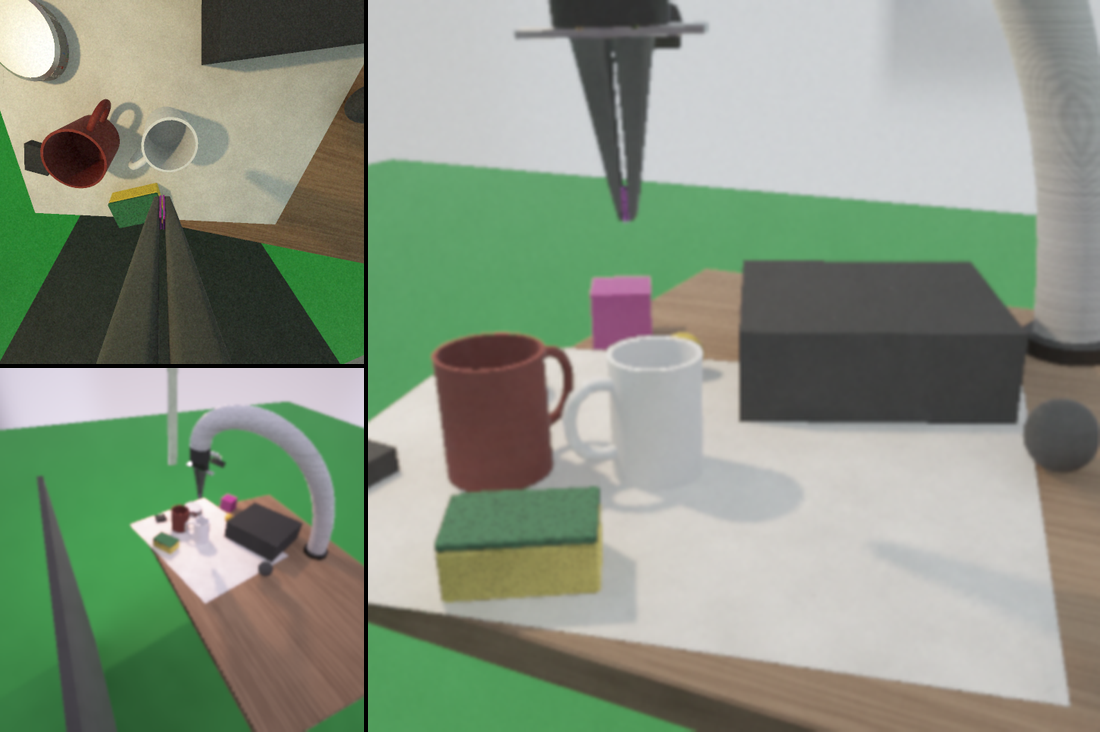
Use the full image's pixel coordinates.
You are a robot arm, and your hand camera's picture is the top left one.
Distance of the block @ (33,158) from the lens? Roughly is fine. Answer in a sentence.
From where the picture was taken, the block @ (33,158) is about 257 mm away.
I need to know if the mug @ (166,142) is closer than 200 mm to the camera. (yes/no)
no
Compare the depth of the sponge @ (133,205) and the can @ (25,39). Which is farther? Answer in a sentence.
Measured from the camera, the farther of the sponge @ (133,205) and the can @ (25,39) is the sponge.
I'd like the distance from the camera to the point at (161,100). Roughly is fine. Answer in a sentence.
The point at (161,100) appears at a camera distance of 267 mm.
If you measured straight from the sponge @ (133,205) to the mug @ (166,142) with a ruler, what would you get? Roughly is fine. Answer in a sentence.
The actual distance between the sponge @ (133,205) and the mug @ (166,142) is close to 126 mm.
How much distance separates the camera from the point at (184,22)? Roughly is fine. Answer in a sentence.
From the lens, the point at (184,22) is about 227 mm away.
Identify whichever of the point at (283,346) and the point at (82,107) lies farther from the camera. Answer in a sentence.
Comparing how far the point at (283,346) and the point at (82,107) are from the camera, the farther is the point at (283,346).
